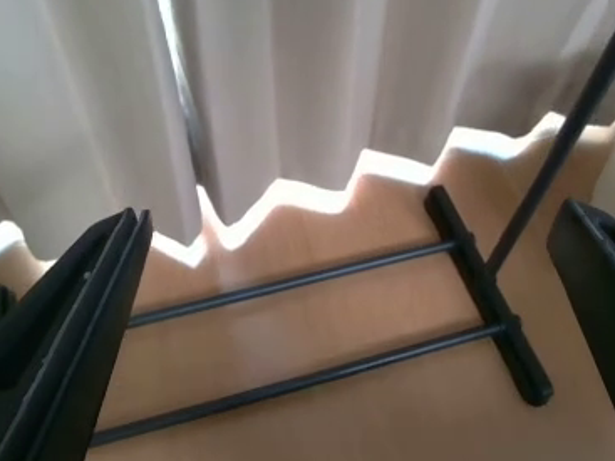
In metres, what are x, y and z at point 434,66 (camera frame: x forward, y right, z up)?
(0.850, 0.197, 0.254)

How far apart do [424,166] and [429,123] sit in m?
0.130

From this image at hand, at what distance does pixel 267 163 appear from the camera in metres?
0.943

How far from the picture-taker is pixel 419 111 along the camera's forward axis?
3.054 feet

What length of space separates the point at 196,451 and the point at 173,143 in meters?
0.432

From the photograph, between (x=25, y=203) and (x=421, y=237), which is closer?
(x=25, y=203)

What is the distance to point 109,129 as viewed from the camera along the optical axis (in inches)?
30.25

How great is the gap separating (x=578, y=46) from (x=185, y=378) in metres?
0.829

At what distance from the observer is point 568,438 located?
2.493ft

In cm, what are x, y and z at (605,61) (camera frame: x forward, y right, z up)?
(53.4, 29.1, 16.5)

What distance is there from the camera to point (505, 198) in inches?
40.50

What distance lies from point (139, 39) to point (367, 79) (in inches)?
14.38

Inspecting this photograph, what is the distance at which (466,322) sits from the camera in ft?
2.845

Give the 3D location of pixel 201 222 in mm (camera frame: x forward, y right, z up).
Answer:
(954, -183, 15)

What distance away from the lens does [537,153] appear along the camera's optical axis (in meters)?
1.102

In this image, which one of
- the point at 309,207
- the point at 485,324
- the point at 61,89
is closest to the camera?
the point at 61,89

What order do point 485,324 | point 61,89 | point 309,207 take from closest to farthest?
point 61,89, point 485,324, point 309,207

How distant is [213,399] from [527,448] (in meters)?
0.448

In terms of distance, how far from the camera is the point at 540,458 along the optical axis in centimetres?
74.4

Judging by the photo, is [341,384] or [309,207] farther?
[309,207]

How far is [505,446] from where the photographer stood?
752 mm

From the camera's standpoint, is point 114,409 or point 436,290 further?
point 436,290

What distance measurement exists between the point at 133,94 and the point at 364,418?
0.544 m
